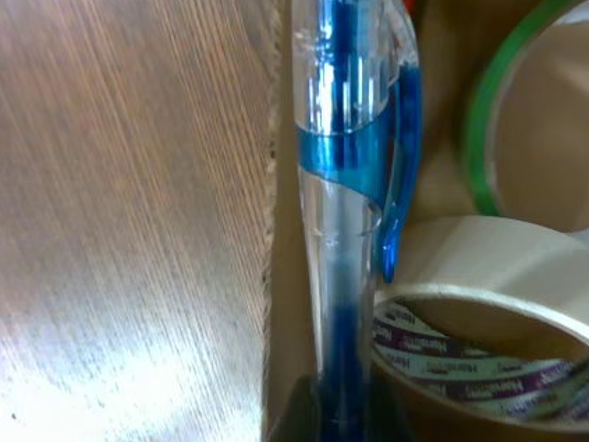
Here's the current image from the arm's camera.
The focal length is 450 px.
[request] Looking at this photo, what's the depth of point (501, 299)? (in inches)
[reply] ~5.0 inches
[request] Looking at this photo, what's the depth of point (131, 110)? (in inches)
[reply] ~7.6 inches
[request] Looking at this photo, what's the depth of point (160, 331)? (in inches)
[reply] ~8.5 inches
[request] Looking at this photo, what's the depth of point (514, 338)? (in inches)
[reply] ~7.1 inches
[request] Looking at this photo, what's the depth of point (42, 306)? (in inches)
[reply] ~8.9 inches
[request] Looking at this photo, what's the depth of point (77, 73)? (in inches)
[reply] ~7.6 inches
[request] Tell me the distance from the camera to point (61, 357). (in inches)
[reply] ~9.1 inches
[request] How much is the distance from point (160, 331) to point (131, 110)? (in inches)
[reply] ~3.9 inches
